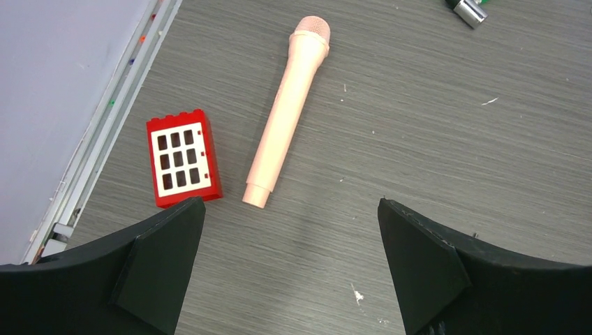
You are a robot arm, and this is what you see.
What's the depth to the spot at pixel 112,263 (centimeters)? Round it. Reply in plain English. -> The spot at pixel 112,263 sits 8 cm from the camera.
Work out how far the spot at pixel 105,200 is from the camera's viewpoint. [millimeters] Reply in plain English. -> From the lens, the spot at pixel 105,200 is about 340 mm away.
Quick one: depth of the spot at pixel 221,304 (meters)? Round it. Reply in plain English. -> The estimated depth of the spot at pixel 221,304 from the camera is 0.32 m.
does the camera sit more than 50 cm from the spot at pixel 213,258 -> nope
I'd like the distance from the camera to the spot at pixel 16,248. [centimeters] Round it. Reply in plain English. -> The distance between the lens and the spot at pixel 16,248 is 35 cm.
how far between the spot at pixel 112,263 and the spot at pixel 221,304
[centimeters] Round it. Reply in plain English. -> The distance separating the spot at pixel 112,263 and the spot at pixel 221,304 is roughly 27 cm.
